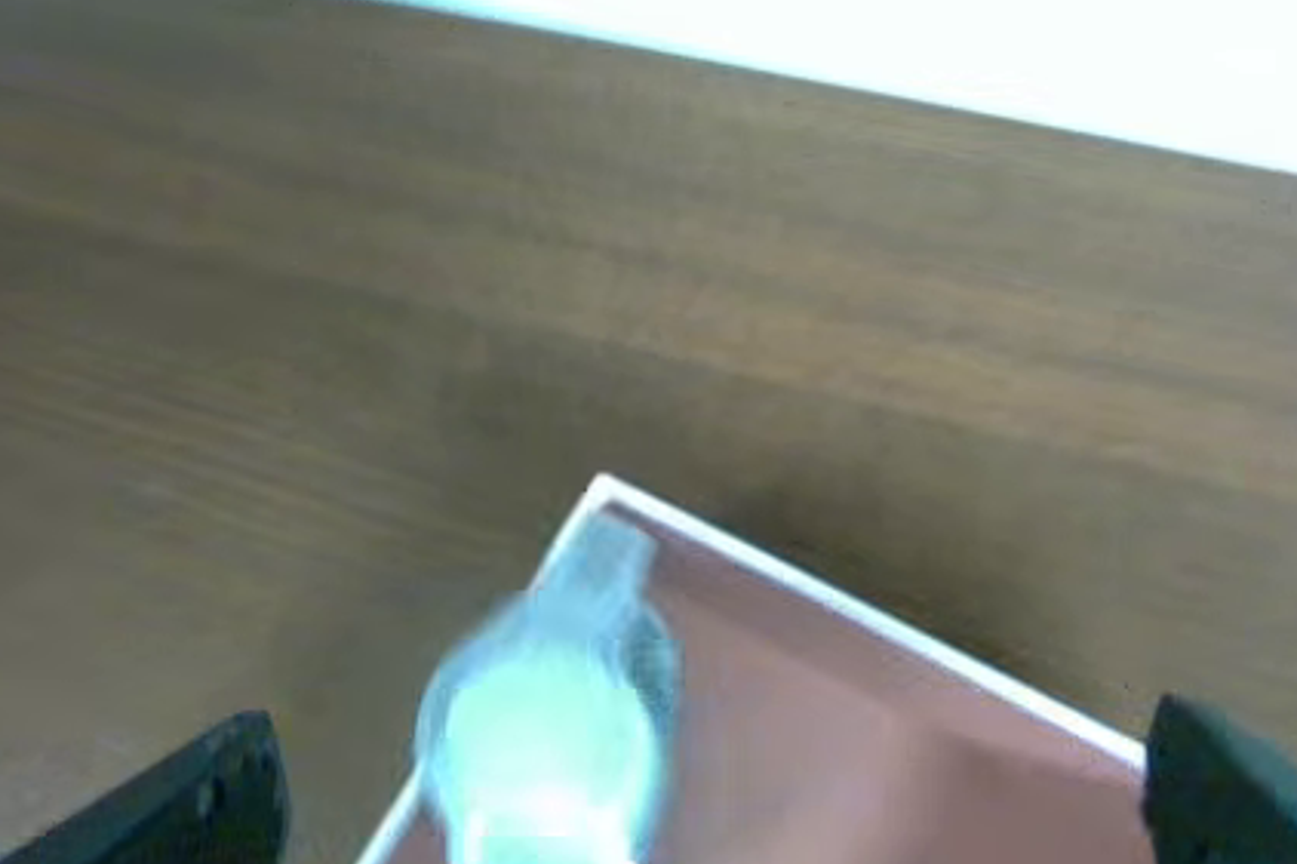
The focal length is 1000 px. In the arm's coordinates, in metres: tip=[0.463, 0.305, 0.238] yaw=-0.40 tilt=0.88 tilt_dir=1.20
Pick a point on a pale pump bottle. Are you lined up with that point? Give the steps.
Pale pump bottle: at (539, 757)
Spot straight below the gripper: (705, 848)
Error right in the image ≈ -0.026 m
Error up in the image ≈ 0.010 m
Image right, in the arm's axes = (cos(yaw), sin(yaw)) = (cos(-0.40), sin(-0.40)) = (0.921, -0.389)
Image up, in the arm's axes = (-sin(yaw), cos(yaw)) = (0.389, 0.921)
Move = error right * image right + error up * image up = -0.026 * (0.921, -0.389) + 0.010 * (0.389, 0.921) = (-0.020, 0.019) m
New position = tip + move = (0.463, 0.305) + (-0.020, 0.019) = (0.443, 0.324) m
Length of the move = sqrt((-0.020)^2 + 0.019^2) = 0.028 m
Lined up (within 0.02 m)? 0.028 >= 0.02, so no
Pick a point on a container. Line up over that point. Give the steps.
Container: at (935, 837)
Spot straight below the gripper: (705, 848)
Error right in the image ≈ 0.072 m
Error up in the image ≈ 0.004 m
Image right, in the arm's axes = (cos(yaw), sin(yaw)) = (cos(-0.40), sin(-0.40)) = (0.921, -0.389)
Image up, in the arm's axes = (-sin(yaw), cos(yaw)) = (0.389, 0.921)
Move = error right * image right + error up * image up = 0.072 * (0.921, -0.389) + 0.004 * (0.389, 0.921) = (0.068, -0.024) m
New position = tip + move = (0.463, 0.305) + (0.068, -0.024) = (0.531, 0.281) m
Length of the move = sqrt(0.068^2 + (-0.024)^2) = 0.072 m
Already lined up (within 0.02 m)? 0.072 >= 0.02, so no
